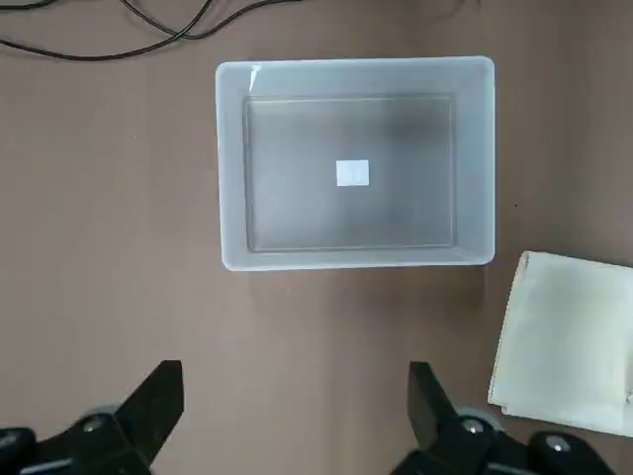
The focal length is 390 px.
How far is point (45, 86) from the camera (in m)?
0.538
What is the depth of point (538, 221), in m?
0.550
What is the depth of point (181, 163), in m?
0.546
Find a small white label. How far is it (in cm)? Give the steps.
Location: (352, 172)
Edge pixels: (336, 173), (368, 173)
Apparent span = 368 - 336 = 32 px
Physical span ≈ 4.5 cm
Depth = focal length · physical span / apparent span = 390 · 4.5 / 32 = 54.8 cm
